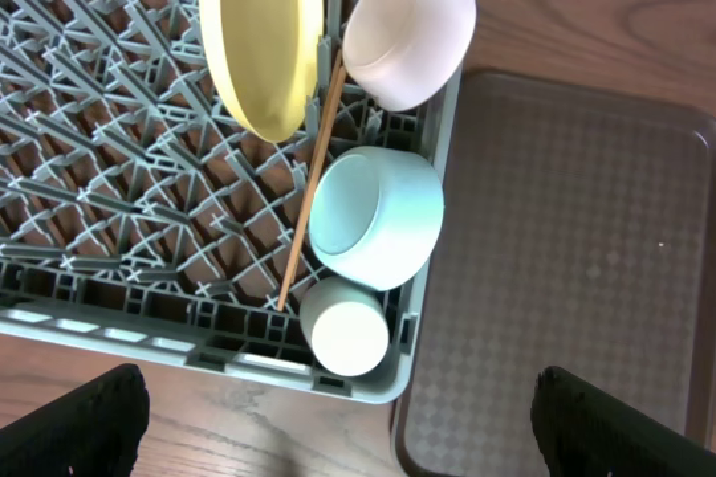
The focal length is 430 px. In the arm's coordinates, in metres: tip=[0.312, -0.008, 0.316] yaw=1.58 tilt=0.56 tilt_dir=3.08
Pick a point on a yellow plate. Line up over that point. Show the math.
Yellow plate: pixel (261, 60)
Where the gripper would land: (318, 316)
Offset right in the image ≈ -0.049 m
Offset up in the image ≈ 0.204 m
Image right, in the arm's axes = (cos(yaw), sin(yaw)) = (cos(1.58), sin(1.58)) = (-0.009, 1.000)
Image up, in the arm's axes = (-sin(yaw), cos(yaw)) = (-1.000, -0.009)
Move = offset right * image right + offset up * image up = -0.049 * (-0.009, 1.000) + 0.204 * (-1.000, -0.009) = (-0.204, -0.051) m
New position = tip + move = (0.312, -0.008) + (-0.204, -0.051) = (0.108, -0.059) m
Length of the move = sqrt((-0.204)^2 + (-0.051)^2) = 0.210 m
Lined up before moving (within 0.02 m)? 0.210 >= 0.02, so no
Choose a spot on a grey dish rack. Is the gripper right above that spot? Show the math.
Grey dish rack: pixel (40, 158)
Where the gripper would land: (318, 316)
Offset right in the image ≈ -0.273 m
Offset up in the image ≈ 0.142 m
Image right, in the arm's axes = (cos(yaw), sin(yaw)) = (cos(1.58), sin(1.58)) = (-0.009, 1.000)
Image up, in the arm's axes = (-sin(yaw), cos(yaw)) = (-1.000, -0.009)
Move = offset right * image right + offset up * image up = -0.273 * (-0.009, 1.000) + 0.142 * (-1.000, -0.009) = (-0.140, -0.274) m
New position = tip + move = (0.312, -0.008) + (-0.140, -0.274) = (0.172, -0.282) m
Length of the move = sqrt((-0.140)^2 + (-0.274)^2) = 0.308 m
Lined up (within 0.02 m)? 0.308 >= 0.02, so no
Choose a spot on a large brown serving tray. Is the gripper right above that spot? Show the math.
Large brown serving tray: pixel (570, 252)
Where the gripper would land: (318, 316)
Offset right in the image ≈ 0.253 m
Offset up in the image ≈ 0.059 m
Image right, in the arm's axes = (cos(yaw), sin(yaw)) = (cos(1.58), sin(1.58)) = (-0.009, 1.000)
Image up, in the arm's axes = (-sin(yaw), cos(yaw)) = (-1.000, -0.009)
Move = offset right * image right + offset up * image up = 0.253 * (-0.009, 1.000) + 0.059 * (-1.000, -0.009) = (-0.061, 0.252) m
New position = tip + move = (0.312, -0.008) + (-0.061, 0.252) = (0.251, 0.244) m
Length of the move = sqrt((-0.061)^2 + 0.252^2) = 0.259 m
Lined up (within 0.02 m)? 0.259 >= 0.02, so no
